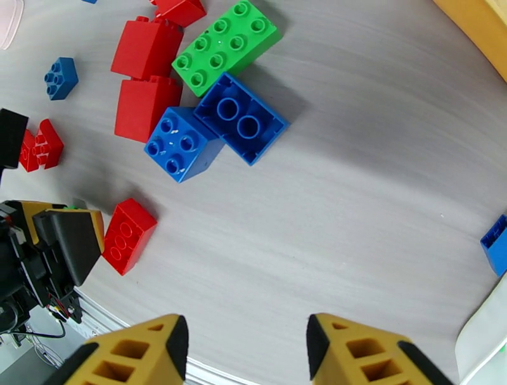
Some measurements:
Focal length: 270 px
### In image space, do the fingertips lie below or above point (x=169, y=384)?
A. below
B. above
B

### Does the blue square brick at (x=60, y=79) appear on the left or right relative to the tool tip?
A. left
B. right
A

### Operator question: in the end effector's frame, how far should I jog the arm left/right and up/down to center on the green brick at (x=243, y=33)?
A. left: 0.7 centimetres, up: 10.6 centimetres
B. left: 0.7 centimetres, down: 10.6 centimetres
A

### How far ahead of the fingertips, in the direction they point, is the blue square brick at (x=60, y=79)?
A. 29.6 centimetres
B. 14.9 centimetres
B

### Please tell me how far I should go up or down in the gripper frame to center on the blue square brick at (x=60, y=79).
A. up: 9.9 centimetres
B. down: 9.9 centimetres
A

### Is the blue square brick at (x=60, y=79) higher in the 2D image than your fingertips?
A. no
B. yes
B

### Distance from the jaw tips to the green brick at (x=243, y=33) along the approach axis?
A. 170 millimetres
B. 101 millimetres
B

